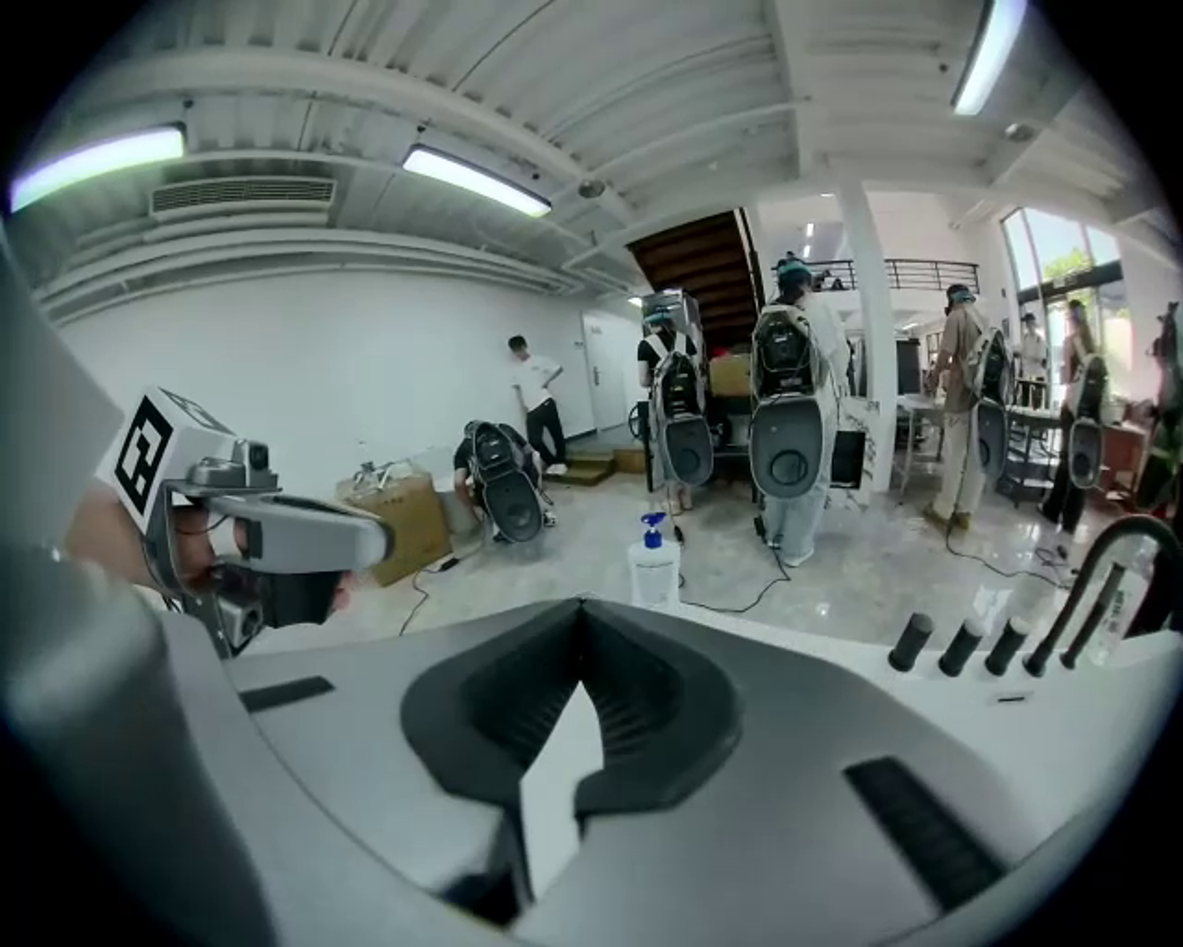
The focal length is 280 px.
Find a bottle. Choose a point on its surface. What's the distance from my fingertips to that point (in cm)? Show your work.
Where the fingertips would meet: pixel (572, 600), depth: about 10.7 cm
Bottle: pixel (655, 561), depth: about 45.1 cm
Forward = object depth - fingertip depth = 45.1 - 10.7 = 34.4 cm
Right of the fingertips: about 11.8 cm
Down from the fingertips: about 10.3 cm
Straight-line distance = sqrt(forward^2 + right^2 + down^2) = sqrt(34.4^2 + 11.8^2 + 10.3^2) = 37.8 cm
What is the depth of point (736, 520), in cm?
186.3
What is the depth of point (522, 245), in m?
2.648
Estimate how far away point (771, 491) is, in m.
1.093
